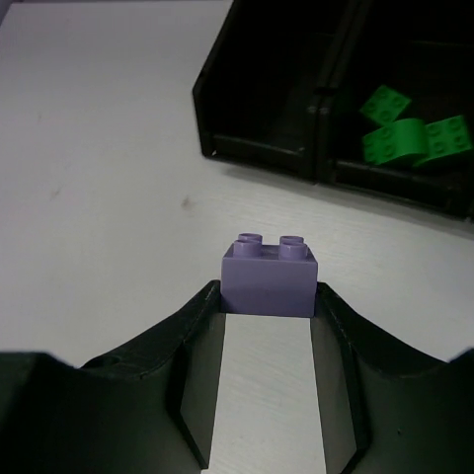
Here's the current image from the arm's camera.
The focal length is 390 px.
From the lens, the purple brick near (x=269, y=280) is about 12.9 centimeters away.
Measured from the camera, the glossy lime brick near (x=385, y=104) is 33.1 centimeters away.
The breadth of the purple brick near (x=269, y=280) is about 3.1 centimeters.
